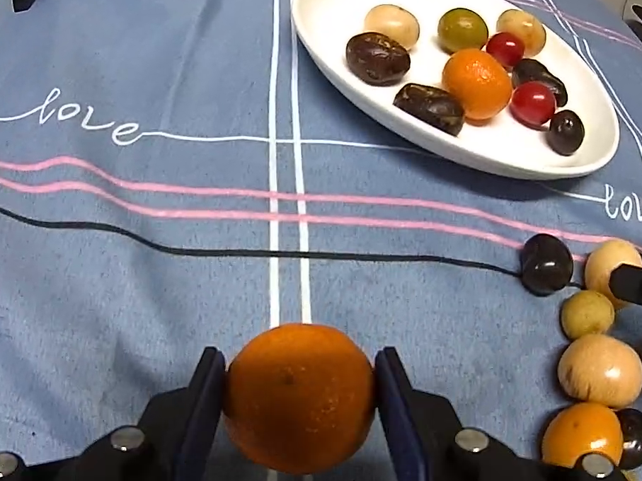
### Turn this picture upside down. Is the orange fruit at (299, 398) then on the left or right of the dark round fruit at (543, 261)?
right

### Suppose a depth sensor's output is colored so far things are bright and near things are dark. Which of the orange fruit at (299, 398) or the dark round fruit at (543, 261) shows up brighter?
the dark round fruit

